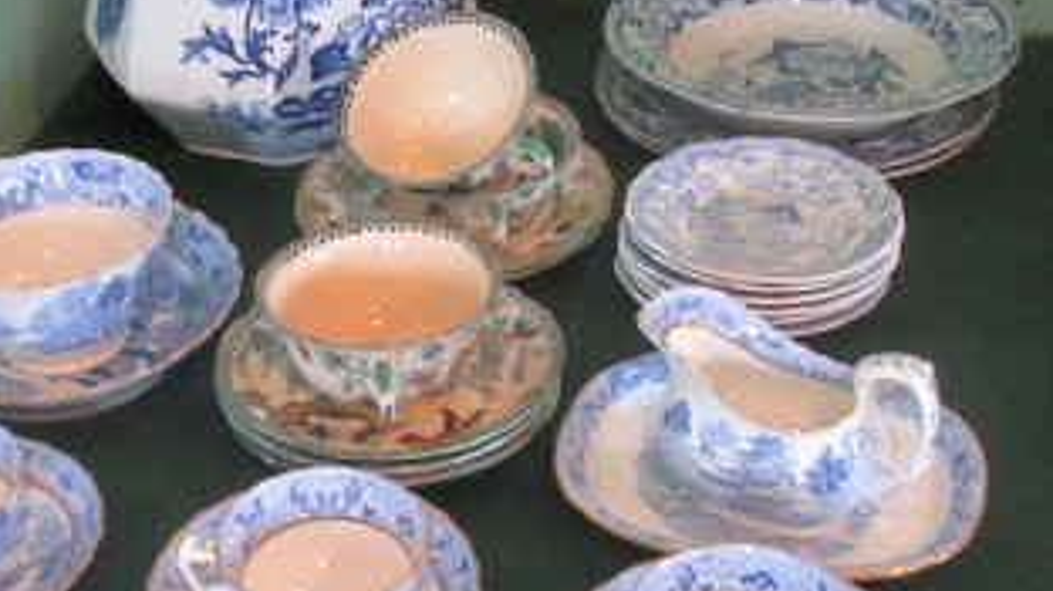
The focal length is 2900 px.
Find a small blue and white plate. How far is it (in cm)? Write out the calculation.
Pixel: (676, 521)
Edges: (555, 450), (977, 531)
Apparent size = √((977 - 555)² + (531 - 450)²) = 430 px
Physical size ≈ 17.2 cm
Distance = focal length × physical size / apparent size = 2900 × 17.2 / 430 = 116.0 cm
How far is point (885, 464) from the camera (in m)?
1.138
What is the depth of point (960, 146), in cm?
135.8
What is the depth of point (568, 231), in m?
1.319
